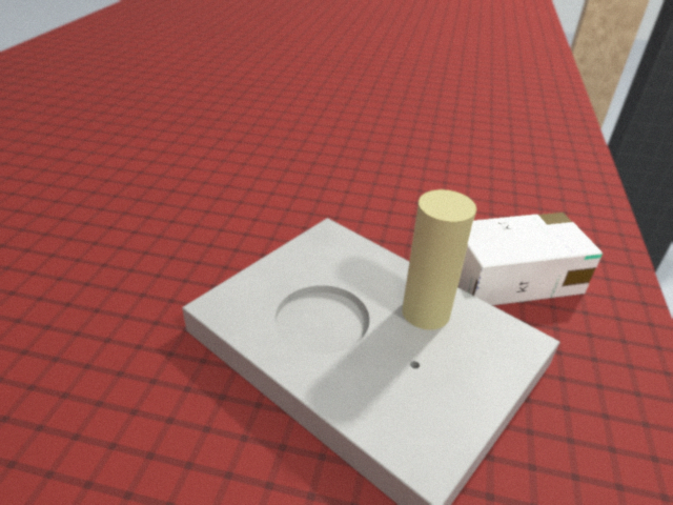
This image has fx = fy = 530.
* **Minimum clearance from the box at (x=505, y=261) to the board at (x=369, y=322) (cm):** 0.8 cm
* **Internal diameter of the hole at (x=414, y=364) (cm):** 0.5 cm
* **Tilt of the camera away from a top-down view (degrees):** 52°
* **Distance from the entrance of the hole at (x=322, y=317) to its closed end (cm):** 0.5 cm
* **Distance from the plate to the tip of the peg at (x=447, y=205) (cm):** 6.8 cm
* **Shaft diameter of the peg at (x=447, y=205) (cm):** 2.6 cm
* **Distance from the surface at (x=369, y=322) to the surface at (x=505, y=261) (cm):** 8.5 cm
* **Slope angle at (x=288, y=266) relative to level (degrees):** 0°
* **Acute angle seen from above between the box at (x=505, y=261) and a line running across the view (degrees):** 12°
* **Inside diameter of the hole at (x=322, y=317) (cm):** 4.9 cm
